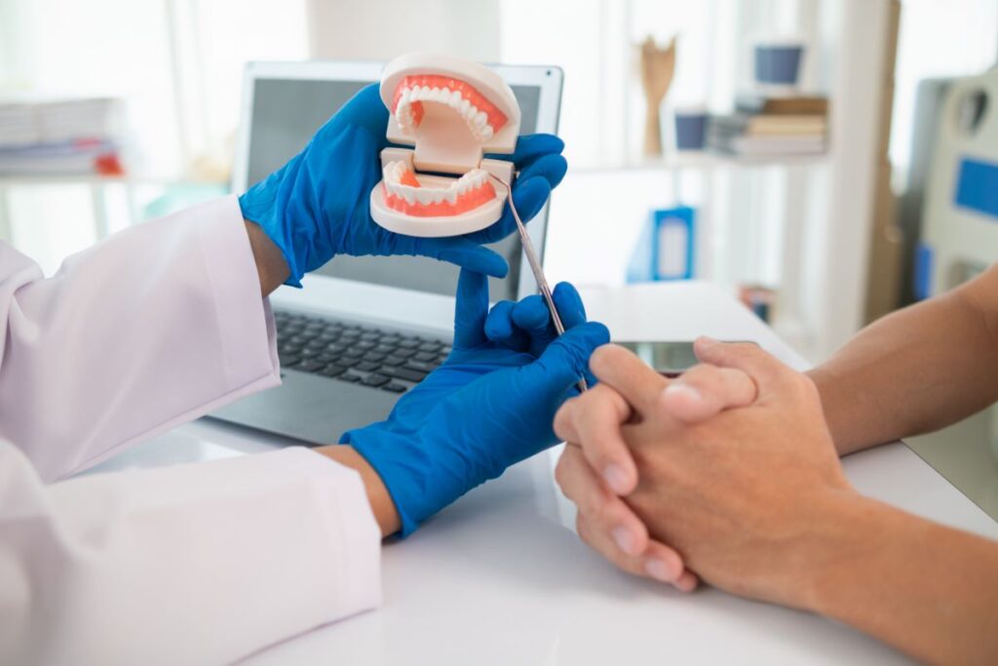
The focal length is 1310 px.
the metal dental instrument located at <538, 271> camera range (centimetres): 82.5
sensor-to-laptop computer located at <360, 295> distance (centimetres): 109.7
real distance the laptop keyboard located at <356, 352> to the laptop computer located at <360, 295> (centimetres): 12.4
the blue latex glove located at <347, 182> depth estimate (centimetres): 87.7
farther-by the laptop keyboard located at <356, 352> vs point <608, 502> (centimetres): 27.4
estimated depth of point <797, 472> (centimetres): 69.5
